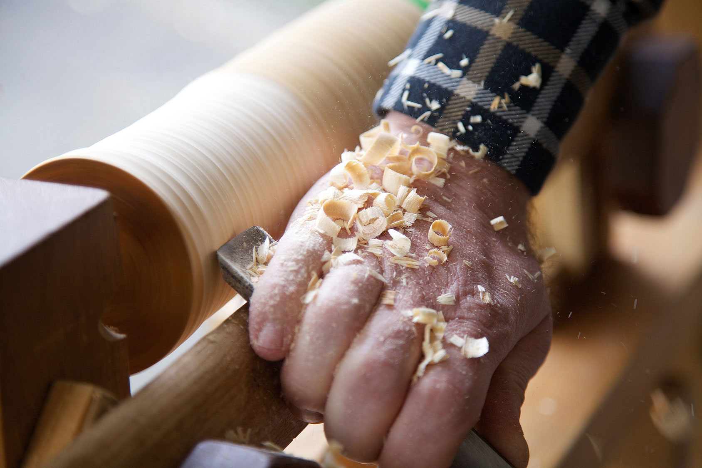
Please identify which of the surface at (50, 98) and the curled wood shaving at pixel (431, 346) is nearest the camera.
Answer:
The curled wood shaving at pixel (431, 346) sits closer.
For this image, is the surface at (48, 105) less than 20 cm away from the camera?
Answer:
Nope.
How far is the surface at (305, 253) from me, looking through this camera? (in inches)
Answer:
Depth: 9.2 in.
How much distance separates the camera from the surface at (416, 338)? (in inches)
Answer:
Maybe 8.7 in.
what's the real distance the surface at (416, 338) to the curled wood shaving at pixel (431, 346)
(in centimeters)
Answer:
I'd say 0.6 cm.
